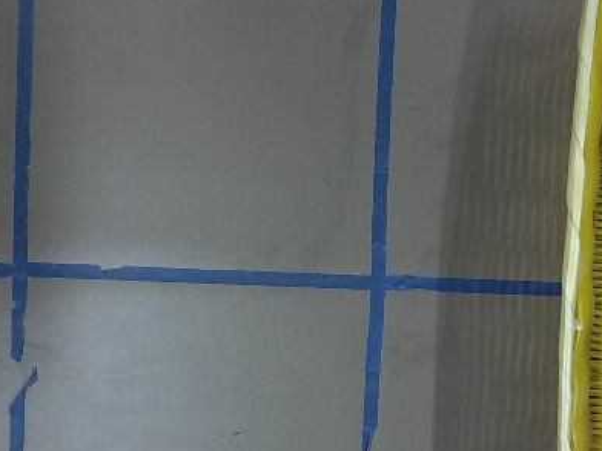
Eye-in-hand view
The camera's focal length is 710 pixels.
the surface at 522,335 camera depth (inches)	18.9
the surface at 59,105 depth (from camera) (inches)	19.5
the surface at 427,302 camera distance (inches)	19.0
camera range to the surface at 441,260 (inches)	19.0
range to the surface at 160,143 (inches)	19.3
